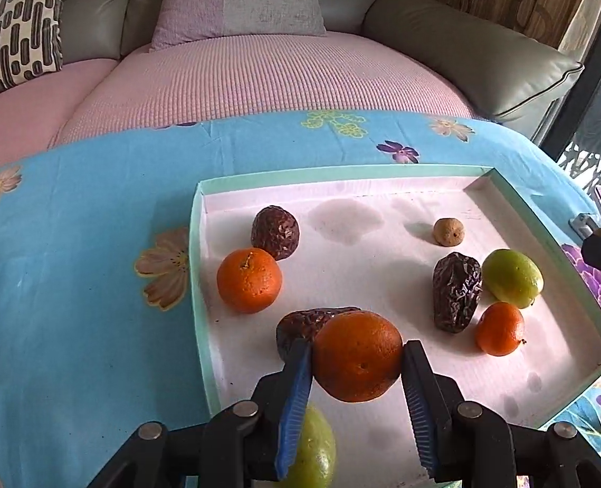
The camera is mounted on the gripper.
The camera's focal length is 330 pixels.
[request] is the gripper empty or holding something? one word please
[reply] holding
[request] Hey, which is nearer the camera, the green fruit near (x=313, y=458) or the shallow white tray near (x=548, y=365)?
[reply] That's the green fruit.
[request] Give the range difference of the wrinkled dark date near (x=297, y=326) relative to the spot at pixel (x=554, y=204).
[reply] About -15.2 centimetres.
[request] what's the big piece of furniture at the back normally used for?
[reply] it's for sitting or lounging on.
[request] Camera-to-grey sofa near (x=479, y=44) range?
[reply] The depth is 50.8 centimetres.
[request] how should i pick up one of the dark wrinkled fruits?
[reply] grip it gently around the middle, don't squash it
